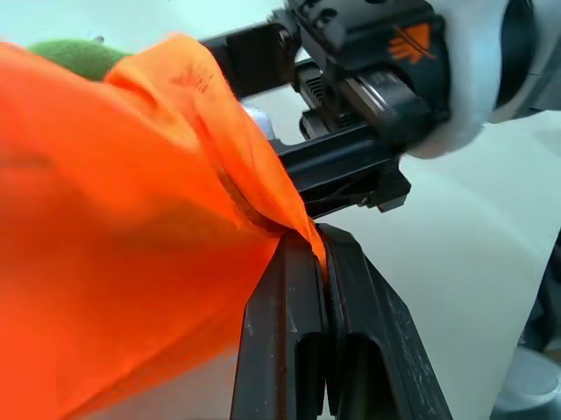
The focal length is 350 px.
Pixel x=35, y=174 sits 89 mm from the camera.
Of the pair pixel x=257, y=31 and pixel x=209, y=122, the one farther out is pixel x=257, y=31.
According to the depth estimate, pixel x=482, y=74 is 94 mm from the camera.
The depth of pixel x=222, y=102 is 84 mm.
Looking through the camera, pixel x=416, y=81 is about 93 mm away.
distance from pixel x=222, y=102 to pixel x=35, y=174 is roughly 52 mm
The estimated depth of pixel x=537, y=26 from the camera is 99 mm.
